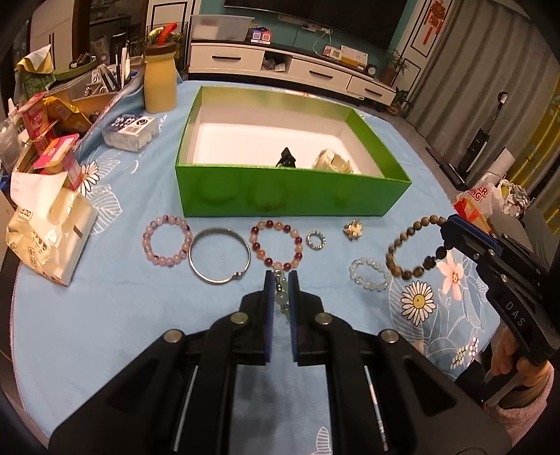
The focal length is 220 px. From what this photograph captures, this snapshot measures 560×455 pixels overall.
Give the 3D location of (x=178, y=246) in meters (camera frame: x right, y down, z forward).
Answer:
(-0.101, 0.025, 0.197)

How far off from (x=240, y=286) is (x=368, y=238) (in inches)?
6.79

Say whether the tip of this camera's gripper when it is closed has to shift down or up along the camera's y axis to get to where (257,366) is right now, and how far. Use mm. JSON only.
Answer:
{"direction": "down", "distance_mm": 86}

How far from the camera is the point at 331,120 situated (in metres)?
0.367

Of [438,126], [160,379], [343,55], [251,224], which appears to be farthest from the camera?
[438,126]

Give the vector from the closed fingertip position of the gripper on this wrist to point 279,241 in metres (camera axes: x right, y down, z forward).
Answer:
(0.000, -0.013, 0.099)

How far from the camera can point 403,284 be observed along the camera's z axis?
23.3 centimetres

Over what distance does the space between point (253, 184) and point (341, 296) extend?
0.143 m

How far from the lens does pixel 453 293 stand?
244 mm

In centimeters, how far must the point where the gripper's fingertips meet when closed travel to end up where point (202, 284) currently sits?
9.0

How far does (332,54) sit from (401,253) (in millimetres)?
2118

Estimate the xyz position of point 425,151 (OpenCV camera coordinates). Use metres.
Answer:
(1.526, -0.735, 1.784)

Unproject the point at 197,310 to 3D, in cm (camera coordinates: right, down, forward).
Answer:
(-7.2, 7.8, 16.7)

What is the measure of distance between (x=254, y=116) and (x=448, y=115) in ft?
8.305

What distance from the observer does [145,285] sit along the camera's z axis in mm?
165

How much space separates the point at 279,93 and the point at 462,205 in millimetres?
745

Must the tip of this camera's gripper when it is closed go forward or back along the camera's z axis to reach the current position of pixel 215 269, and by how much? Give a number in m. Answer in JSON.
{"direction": "forward", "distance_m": 0.063}

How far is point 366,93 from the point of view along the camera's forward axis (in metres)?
1.764

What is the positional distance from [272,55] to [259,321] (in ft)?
6.580

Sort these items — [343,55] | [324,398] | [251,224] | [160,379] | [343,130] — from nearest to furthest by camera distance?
[160,379] < [324,398] < [251,224] < [343,130] < [343,55]

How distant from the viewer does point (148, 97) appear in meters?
0.301

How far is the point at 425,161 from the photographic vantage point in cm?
161.2

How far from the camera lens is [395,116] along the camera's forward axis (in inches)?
86.00

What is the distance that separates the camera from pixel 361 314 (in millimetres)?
199

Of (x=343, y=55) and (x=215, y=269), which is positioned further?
(x=343, y=55)

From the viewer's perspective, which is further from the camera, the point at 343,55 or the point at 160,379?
the point at 343,55
